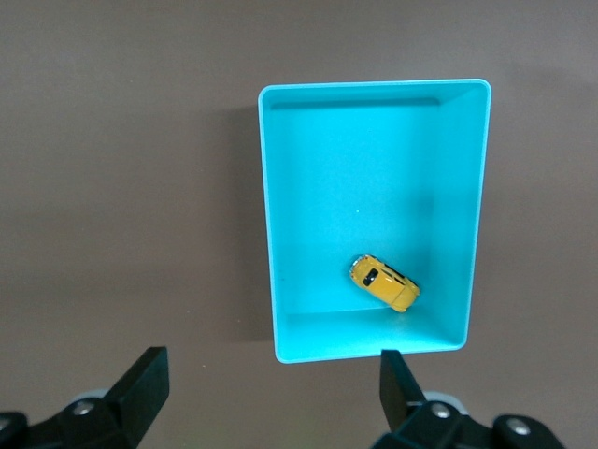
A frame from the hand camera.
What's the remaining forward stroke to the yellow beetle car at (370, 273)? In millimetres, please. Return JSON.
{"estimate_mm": 322}

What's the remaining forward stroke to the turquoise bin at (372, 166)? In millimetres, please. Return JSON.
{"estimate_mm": 334}

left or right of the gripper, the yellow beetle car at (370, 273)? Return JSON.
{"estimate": "right"}

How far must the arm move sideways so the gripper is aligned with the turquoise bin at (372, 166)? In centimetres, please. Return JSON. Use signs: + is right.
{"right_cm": 10.9}

